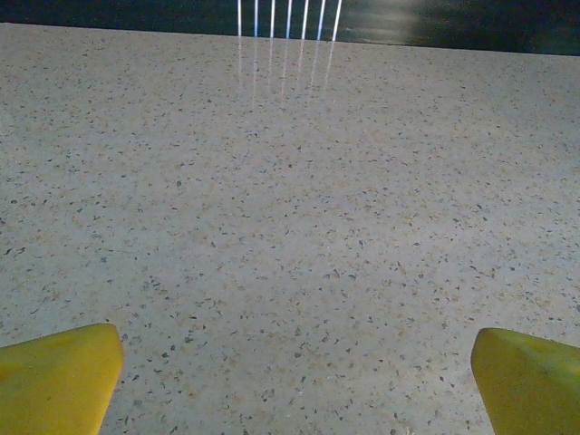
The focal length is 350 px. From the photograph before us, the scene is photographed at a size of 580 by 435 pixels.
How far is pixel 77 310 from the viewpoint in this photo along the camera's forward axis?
175 mm

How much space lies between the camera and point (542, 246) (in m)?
0.231

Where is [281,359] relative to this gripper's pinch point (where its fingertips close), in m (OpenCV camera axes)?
(-0.005, 0.034, 0.075)

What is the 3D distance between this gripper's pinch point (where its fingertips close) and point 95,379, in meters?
0.049

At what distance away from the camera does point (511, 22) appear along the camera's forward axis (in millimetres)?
420

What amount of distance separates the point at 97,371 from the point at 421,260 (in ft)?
0.598

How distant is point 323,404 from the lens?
15.6cm

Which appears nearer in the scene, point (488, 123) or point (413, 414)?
point (413, 414)

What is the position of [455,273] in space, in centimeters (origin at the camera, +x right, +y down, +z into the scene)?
(9.9, 3.4, 21.0)

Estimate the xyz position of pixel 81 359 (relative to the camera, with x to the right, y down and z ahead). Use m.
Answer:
(-0.047, 0.032, 0.078)

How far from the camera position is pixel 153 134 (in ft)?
0.892

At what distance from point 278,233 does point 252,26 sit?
0.292 m

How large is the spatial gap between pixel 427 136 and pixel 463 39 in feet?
0.722

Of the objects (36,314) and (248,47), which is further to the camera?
(248,47)

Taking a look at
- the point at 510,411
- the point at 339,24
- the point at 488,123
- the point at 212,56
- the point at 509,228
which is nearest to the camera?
the point at 510,411

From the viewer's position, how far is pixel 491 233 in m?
0.235

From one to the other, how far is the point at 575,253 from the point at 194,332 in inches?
9.60

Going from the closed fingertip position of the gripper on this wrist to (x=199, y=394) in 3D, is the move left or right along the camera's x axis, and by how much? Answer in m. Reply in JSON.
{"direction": "left", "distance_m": 0.041}

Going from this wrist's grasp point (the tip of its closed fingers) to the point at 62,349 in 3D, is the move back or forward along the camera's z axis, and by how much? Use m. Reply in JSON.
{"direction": "back", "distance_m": 0.018}

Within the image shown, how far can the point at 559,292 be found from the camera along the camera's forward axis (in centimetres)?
20.8

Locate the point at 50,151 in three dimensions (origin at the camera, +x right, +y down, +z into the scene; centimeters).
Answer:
(-17.1, -4.6, 24.9)

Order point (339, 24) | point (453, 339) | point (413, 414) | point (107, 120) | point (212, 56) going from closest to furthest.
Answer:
point (413, 414)
point (453, 339)
point (107, 120)
point (212, 56)
point (339, 24)

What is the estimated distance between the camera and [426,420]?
0.156 metres

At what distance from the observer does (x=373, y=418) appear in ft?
0.507

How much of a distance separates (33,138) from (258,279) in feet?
0.672

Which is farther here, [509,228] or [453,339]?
[509,228]

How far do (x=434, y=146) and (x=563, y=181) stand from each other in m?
0.104
